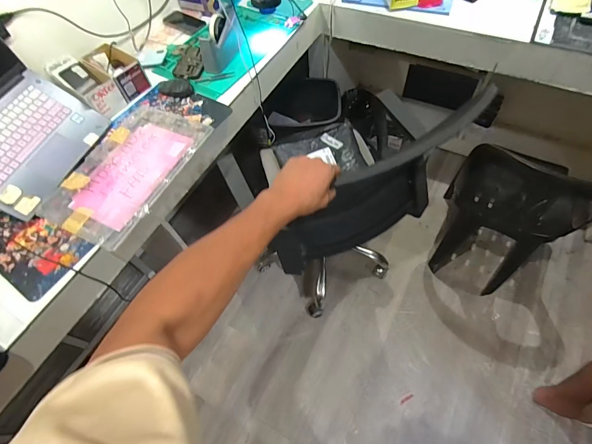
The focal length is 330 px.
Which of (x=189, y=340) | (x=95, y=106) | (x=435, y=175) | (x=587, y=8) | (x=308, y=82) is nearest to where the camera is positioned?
(x=189, y=340)

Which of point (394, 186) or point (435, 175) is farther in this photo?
point (435, 175)

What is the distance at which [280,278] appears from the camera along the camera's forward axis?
1451mm

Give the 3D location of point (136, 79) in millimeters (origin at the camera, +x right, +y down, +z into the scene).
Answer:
(-488, -434, 1000)

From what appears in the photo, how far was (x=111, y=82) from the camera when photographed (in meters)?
0.948

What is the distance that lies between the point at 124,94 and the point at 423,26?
1049 millimetres

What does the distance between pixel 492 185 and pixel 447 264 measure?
0.408m

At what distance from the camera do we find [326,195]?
0.513 meters

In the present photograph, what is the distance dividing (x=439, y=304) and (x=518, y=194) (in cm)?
58.6

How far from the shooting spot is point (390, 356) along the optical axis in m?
1.276

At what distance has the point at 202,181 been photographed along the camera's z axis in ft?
5.841

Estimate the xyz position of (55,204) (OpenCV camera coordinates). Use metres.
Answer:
(-0.581, -0.041, 0.792)

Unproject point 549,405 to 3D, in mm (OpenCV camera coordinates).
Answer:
(855, 619, 1129)

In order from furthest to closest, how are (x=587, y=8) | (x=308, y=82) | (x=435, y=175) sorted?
(x=435, y=175) > (x=308, y=82) > (x=587, y=8)

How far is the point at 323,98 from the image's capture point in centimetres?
158.2

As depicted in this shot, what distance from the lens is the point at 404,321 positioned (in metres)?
1.325

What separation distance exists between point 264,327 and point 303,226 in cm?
64.7

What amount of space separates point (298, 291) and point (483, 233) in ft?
2.979

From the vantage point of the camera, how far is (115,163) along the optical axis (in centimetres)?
84.2

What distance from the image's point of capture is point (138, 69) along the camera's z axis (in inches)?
38.95

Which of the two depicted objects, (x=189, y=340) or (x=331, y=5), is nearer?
(x=189, y=340)

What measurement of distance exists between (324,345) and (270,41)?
3.704 feet

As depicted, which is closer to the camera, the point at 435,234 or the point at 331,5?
the point at 331,5
